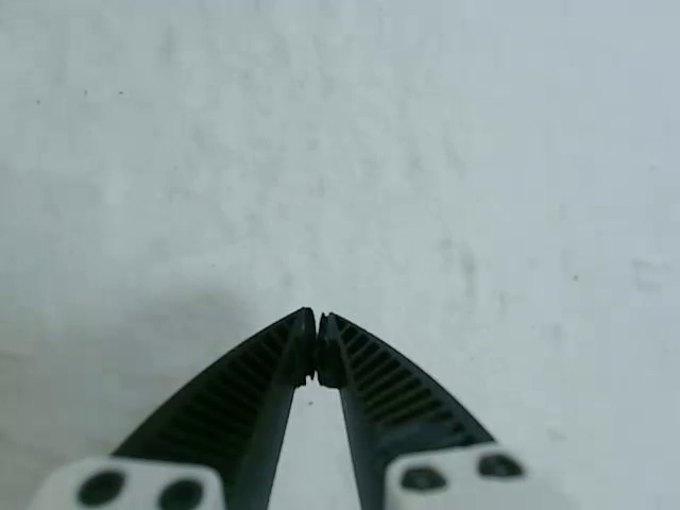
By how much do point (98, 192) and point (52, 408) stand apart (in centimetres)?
6.8

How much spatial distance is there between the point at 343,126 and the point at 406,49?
0.157 feet

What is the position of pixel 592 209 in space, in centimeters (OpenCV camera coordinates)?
(10.9, -2.1, 22.0)

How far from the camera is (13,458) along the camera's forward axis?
13.7 cm

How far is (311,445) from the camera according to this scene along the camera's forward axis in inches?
6.42

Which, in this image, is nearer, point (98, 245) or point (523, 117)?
point (98, 245)

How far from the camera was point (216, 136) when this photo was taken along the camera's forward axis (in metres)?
0.17

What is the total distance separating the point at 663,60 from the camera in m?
0.25

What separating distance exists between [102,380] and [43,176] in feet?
0.22

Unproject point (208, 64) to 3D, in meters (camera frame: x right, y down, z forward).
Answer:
(-0.054, -0.071, 0.179)

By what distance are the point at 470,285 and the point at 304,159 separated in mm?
83

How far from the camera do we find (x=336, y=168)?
18.6cm

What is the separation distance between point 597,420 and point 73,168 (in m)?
0.22

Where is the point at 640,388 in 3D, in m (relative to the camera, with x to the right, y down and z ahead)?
(0.126, 0.059, 0.212)

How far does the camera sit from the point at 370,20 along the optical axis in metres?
0.20

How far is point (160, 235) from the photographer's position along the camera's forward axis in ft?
0.53

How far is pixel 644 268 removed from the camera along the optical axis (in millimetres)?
224

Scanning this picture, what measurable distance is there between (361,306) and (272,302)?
33mm

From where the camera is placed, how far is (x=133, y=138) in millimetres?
166

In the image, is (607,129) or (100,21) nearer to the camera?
(100,21)
